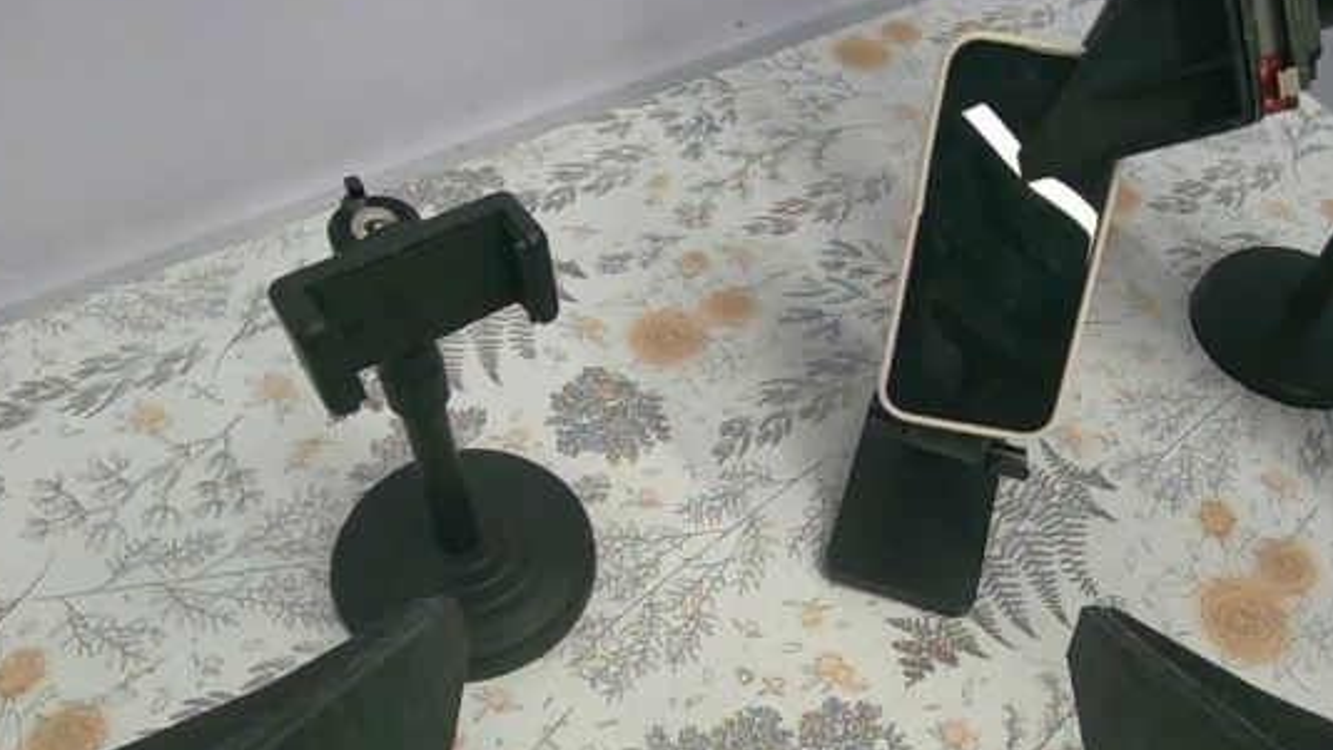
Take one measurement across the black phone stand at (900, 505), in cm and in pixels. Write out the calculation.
Physical size ≈ 6.9 cm
Opposite edges: (846, 489), (987, 532)
Size in pixels = √((987 - 846)² + (532 - 489)²) = 147 px
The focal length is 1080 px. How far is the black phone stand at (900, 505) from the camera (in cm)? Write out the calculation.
Depth = focal length · physical size / size in pixels = 1080 · 6.9 / 147 = 50.7 cm
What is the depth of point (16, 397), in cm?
50.6
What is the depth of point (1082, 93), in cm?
39.0
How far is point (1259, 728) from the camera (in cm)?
9.7
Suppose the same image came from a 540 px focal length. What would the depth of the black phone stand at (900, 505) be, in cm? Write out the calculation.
Depth = focal length · physical size / size in pixels = 540 · 6.9 / 147 = 25.3 cm
